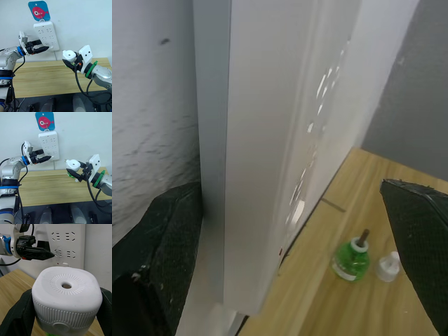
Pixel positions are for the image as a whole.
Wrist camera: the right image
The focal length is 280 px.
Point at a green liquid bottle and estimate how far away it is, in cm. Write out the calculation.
Location: (351, 258)
Edge pixels: (332, 256), (368, 255)
Span in the image = √((368 − 332)² + (256 − 255)²) = 36 px
Real span ≈ 4.2 cm
Depth = focal length × real span / span in the image = 280 × 4.2 / 36 = 32.7 cm
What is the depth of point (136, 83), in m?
0.07
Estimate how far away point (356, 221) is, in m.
0.42
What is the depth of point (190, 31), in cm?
7.0
